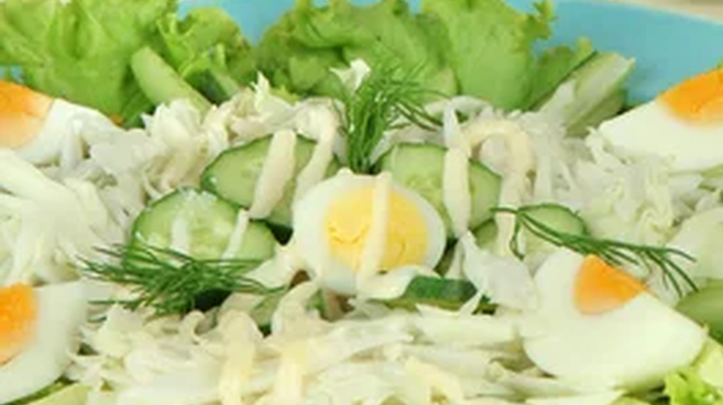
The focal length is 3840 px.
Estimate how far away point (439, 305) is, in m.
0.787
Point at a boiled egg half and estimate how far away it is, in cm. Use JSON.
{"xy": [716, 110], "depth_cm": 88.7}
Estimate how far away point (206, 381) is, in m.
0.752
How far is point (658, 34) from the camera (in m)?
0.980
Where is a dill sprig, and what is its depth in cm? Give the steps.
Position in the image: (173, 277)
Opposite edges: (80, 269), (283, 291)
Span in the image = √((283 − 80)² + (291 − 269)²) = 204 px
Real span ≈ 4.2 cm
Distance from the camera = focal length × real span / span in the image = 3840 × 4.2 / 204 = 79.1 cm
